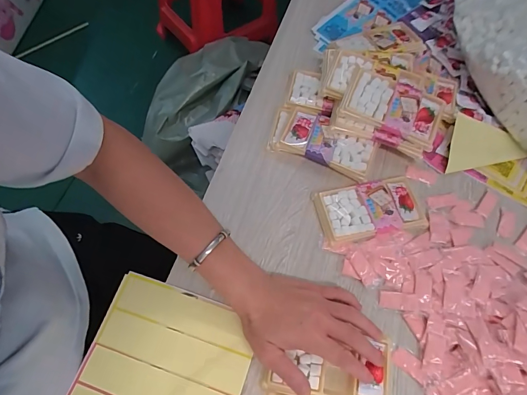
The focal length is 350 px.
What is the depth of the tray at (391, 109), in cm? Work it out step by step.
Edge pixels: (350, 78), (440, 119)
Physical size ≈ 13.6 cm
Size in pixels = √((440 − 350)² + (119 − 78)²) = 99 px
Depth = focal length × physical size / size in pixels = 350 × 13.6 / 99 = 48.1 cm
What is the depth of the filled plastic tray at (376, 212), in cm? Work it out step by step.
Edge pixels: (318, 220), (417, 201)
Physical size ≈ 13.2 cm
Size in pixels = √((417 − 318)² + (220 − 201)²) = 101 px
Depth = focal length × physical size / size in pixels = 350 × 13.2 / 101 = 45.7 cm
